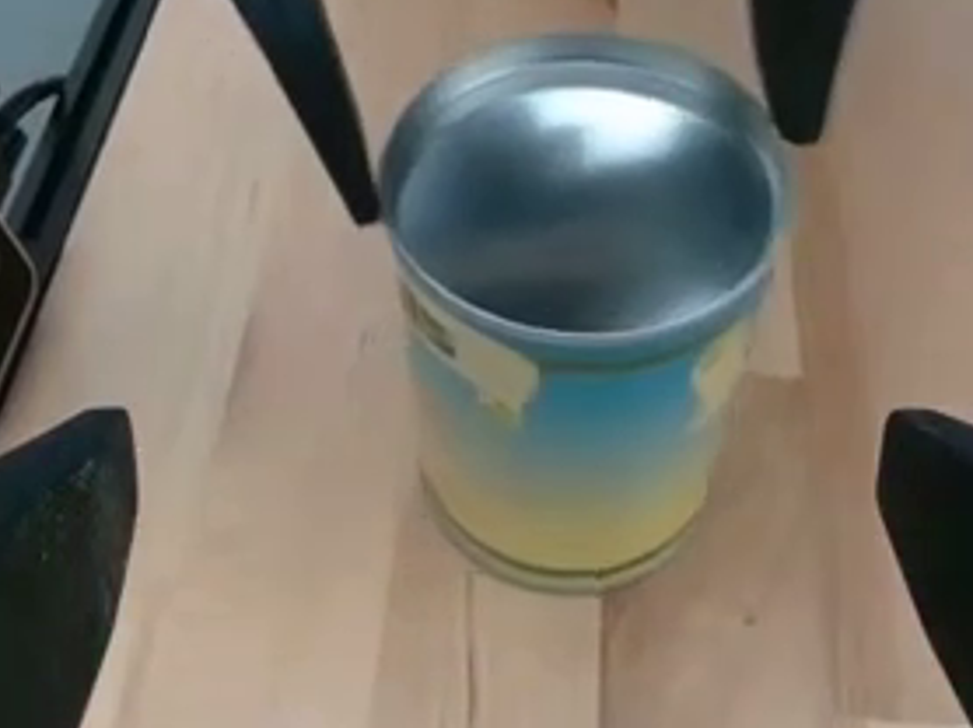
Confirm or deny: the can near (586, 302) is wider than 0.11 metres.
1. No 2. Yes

1.

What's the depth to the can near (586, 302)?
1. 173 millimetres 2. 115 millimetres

1.

